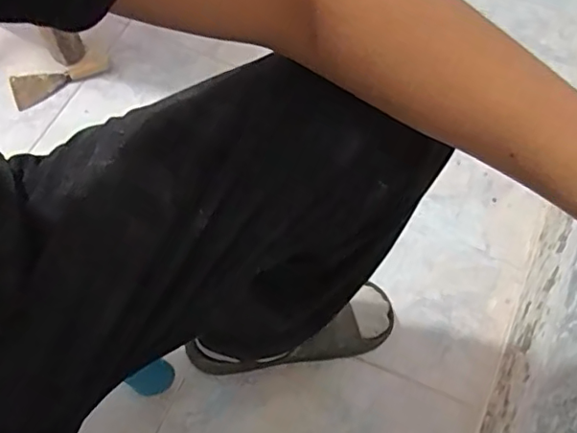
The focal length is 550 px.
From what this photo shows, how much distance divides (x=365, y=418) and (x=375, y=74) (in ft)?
1.885

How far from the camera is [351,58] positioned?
0.297 m

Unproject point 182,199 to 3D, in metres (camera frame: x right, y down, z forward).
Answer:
(-0.072, -0.011, 0.375)

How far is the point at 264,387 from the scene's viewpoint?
0.751 m

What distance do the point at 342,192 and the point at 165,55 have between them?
75.6cm

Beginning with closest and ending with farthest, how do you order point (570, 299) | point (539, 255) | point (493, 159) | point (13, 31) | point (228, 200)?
point (493, 159) < point (228, 200) < point (570, 299) < point (539, 255) < point (13, 31)

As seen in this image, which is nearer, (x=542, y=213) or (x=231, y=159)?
(x=231, y=159)

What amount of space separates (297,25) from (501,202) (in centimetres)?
71.2

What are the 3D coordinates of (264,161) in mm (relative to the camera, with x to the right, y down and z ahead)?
(-17, -38, 380)

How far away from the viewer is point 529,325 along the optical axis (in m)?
0.739

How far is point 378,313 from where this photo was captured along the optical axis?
29.55 inches

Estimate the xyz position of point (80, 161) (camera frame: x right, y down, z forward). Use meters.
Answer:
(-0.157, -0.041, 0.416)

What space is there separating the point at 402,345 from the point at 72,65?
0.730m

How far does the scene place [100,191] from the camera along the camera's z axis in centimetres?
38.5

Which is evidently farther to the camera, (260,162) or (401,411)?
(401,411)

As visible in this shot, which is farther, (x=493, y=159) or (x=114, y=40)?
(x=114, y=40)

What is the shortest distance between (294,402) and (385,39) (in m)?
0.573

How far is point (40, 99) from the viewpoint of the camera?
96.5 centimetres

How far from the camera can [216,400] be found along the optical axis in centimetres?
73.8

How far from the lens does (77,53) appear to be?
985 mm

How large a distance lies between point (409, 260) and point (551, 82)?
59.0 cm

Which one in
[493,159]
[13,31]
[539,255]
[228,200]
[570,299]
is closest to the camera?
[493,159]

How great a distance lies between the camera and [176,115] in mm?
384
